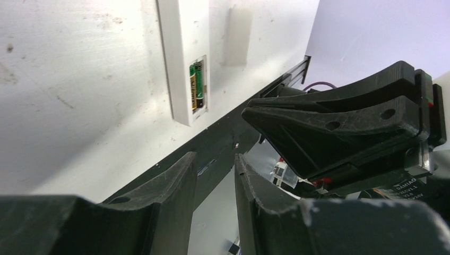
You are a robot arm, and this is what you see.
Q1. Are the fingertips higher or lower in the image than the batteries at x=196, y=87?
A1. lower

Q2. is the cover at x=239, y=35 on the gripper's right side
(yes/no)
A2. yes

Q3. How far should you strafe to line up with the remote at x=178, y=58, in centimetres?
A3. left by 3.0 cm

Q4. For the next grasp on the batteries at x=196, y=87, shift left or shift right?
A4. left

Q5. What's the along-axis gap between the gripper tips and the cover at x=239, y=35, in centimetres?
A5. roughly 18.4 cm

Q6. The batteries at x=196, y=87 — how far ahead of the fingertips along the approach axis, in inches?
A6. roughly 3.0 in

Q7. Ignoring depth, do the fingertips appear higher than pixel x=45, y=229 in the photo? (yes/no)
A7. yes

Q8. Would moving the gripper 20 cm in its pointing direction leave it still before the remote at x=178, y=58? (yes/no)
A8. no

